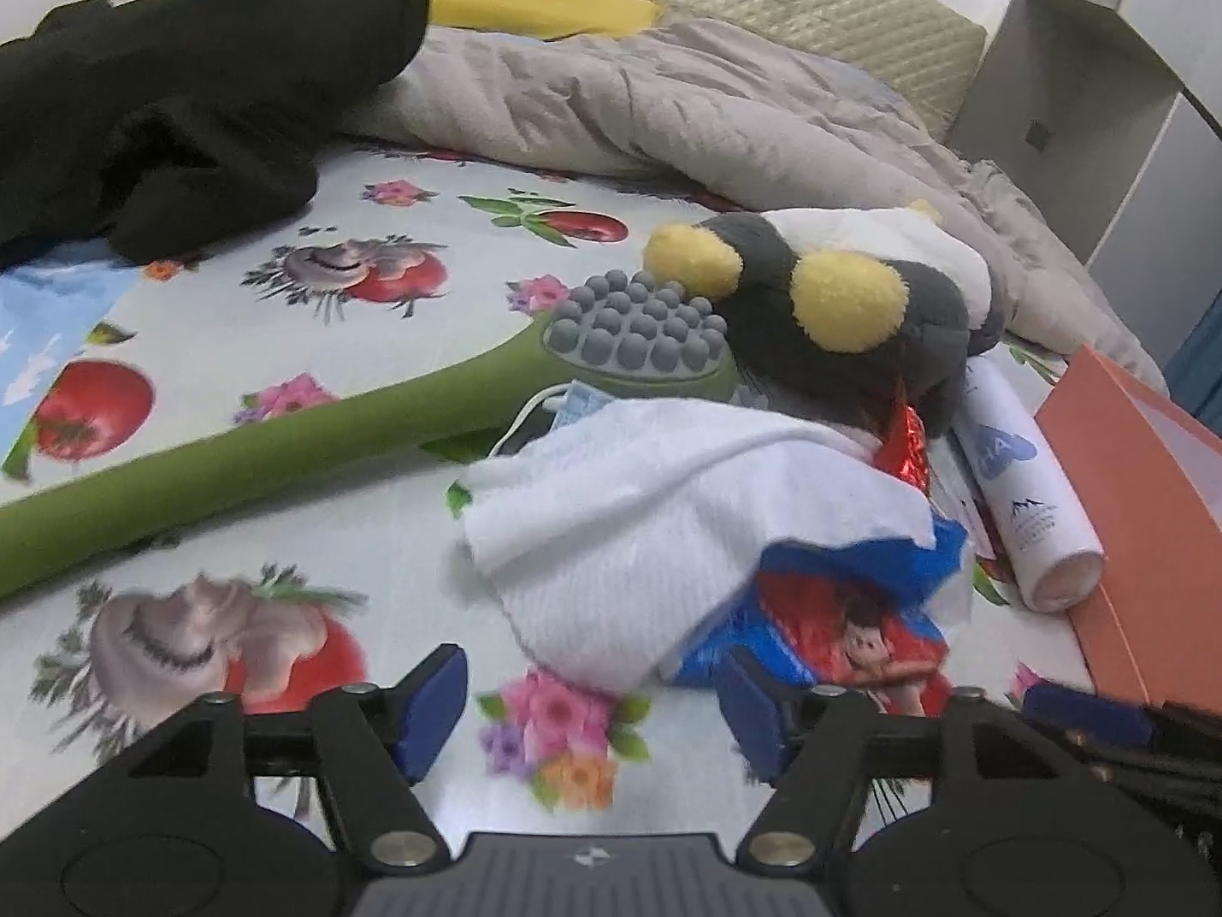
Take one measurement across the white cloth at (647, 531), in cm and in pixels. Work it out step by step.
Actual size ~ 14.5 cm
Edge pixels: (501, 601), (848, 437)
Apparent size = sqrt((848 - 501)**2 + (601 - 437)**2) = 384 px
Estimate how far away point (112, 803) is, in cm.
5.5
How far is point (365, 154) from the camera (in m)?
0.48
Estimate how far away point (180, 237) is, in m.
0.30
